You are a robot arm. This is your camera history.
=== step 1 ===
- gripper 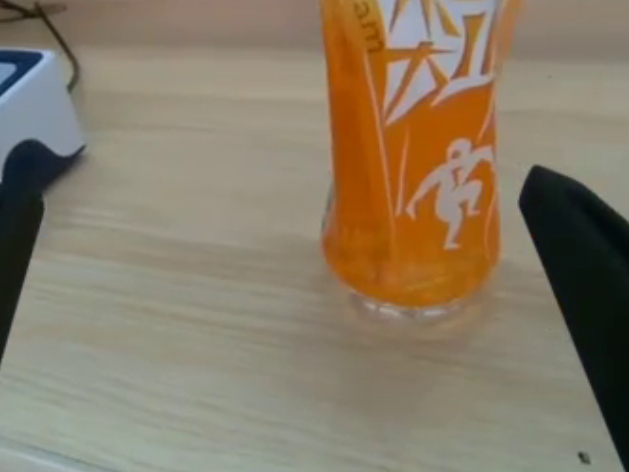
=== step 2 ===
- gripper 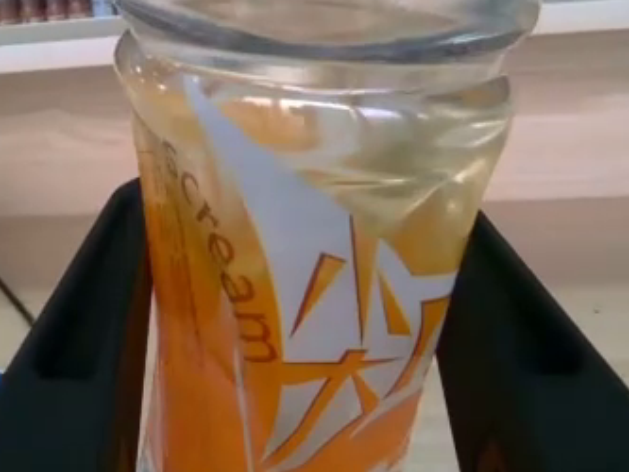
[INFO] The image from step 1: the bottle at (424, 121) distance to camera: 20.0 cm
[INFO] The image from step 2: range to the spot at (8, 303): 44.0 cm
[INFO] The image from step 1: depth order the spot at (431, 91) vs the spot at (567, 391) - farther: the spot at (567, 391)
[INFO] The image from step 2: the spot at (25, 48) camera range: 39.4 cm
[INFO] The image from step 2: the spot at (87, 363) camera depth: 8.0 cm
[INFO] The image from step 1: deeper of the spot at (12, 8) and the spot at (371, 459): the spot at (12, 8)
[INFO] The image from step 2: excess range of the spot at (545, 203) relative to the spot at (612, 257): 7.7 cm
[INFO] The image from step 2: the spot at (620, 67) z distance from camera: 48.5 cm
